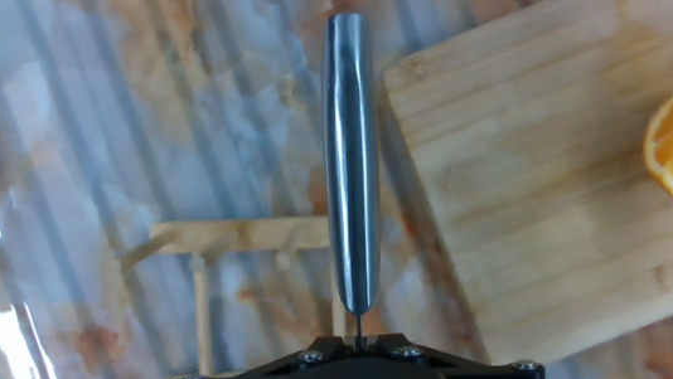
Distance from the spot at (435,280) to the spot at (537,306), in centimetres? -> roughly 7.3cm
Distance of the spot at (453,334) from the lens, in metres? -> Looks like 0.415m.
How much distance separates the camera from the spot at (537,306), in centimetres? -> It's 39.2cm away.
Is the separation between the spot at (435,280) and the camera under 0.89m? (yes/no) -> yes
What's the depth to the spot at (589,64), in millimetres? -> Somewhere near 377mm.
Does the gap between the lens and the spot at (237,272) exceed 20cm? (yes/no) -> yes
